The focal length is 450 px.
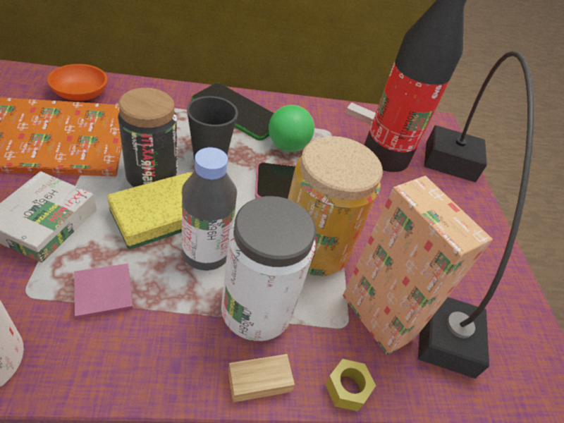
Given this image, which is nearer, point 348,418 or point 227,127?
point 348,418

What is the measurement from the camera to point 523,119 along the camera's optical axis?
2251 millimetres

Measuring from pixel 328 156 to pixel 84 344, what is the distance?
297 mm

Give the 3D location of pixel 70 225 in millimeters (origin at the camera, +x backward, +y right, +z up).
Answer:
(-496, -235, -15)

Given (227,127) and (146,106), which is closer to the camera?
(146,106)

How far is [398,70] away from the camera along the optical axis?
57.9cm

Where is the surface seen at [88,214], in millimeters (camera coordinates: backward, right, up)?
(-522, -226, -4)

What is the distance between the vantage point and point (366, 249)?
44.2 cm

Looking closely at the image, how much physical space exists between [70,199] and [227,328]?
0.757 ft

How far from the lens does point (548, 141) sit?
2.148 m

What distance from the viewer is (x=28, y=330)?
1.396ft

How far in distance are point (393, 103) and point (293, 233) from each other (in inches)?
12.47

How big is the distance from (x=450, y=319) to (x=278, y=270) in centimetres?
21.2

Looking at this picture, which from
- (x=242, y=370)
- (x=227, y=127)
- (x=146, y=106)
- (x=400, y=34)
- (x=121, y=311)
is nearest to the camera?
(x=242, y=370)

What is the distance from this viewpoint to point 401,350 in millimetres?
474

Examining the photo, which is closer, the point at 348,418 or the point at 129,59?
the point at 348,418

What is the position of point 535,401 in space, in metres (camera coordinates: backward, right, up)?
(-0.458, 0.260, -0.195)

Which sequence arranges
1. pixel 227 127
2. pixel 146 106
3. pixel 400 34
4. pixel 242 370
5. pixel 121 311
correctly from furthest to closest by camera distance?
pixel 400 34 > pixel 227 127 > pixel 146 106 > pixel 121 311 > pixel 242 370

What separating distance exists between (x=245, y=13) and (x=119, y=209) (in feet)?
1.941

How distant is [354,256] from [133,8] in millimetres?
706

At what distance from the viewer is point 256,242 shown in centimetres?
35.9

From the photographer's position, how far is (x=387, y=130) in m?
0.630

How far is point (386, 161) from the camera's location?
66.2cm
